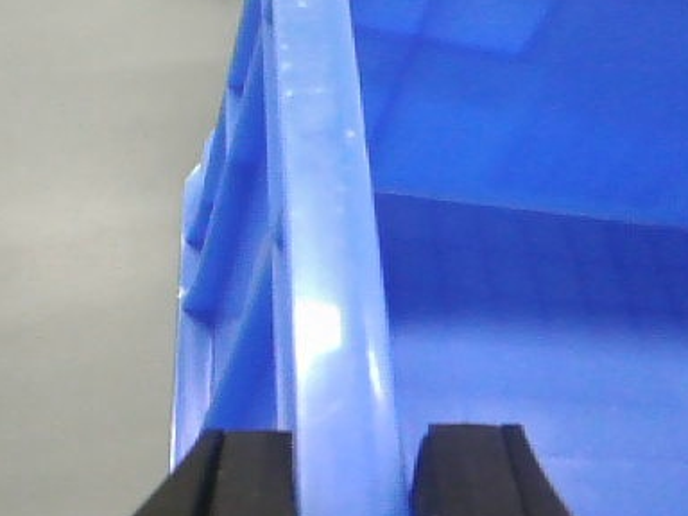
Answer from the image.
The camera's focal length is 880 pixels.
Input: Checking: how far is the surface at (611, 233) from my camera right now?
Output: approx. 0.490 metres
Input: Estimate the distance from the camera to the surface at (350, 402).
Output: approx. 0.103 metres
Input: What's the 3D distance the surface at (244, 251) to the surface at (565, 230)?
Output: approx. 0.226 metres
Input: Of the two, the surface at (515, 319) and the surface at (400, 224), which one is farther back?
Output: the surface at (400, 224)
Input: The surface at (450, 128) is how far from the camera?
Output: approx. 0.355 metres
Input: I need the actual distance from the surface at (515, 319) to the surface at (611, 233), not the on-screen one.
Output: approx. 0.146 metres
